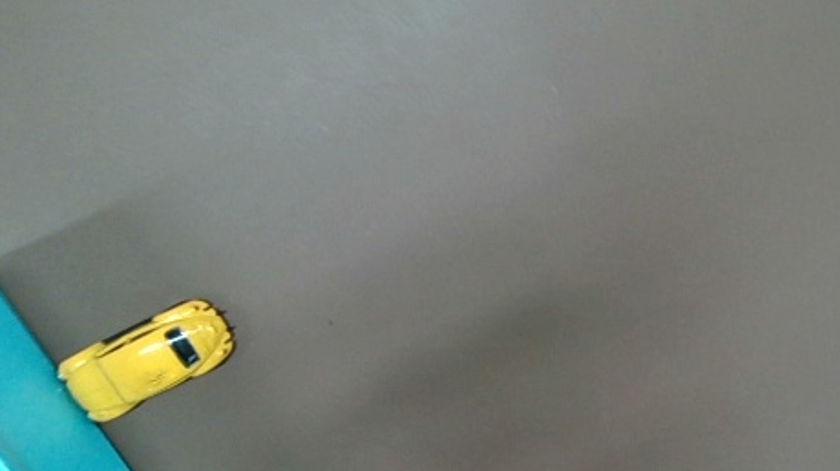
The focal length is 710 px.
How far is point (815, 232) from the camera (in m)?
0.495
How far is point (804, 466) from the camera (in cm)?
54.8
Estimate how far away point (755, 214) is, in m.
0.486
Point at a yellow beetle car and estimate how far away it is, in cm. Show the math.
Position in the image: (150, 360)
Edges: (73, 397), (225, 321)
Size in the image = √((225 − 73)² + (397 − 321)²) = 170 px
Physical size ≈ 10.8 cm
Distance from the camera = focal length × physical size / size in the image = 710 × 10.8 / 170 = 45.1 cm
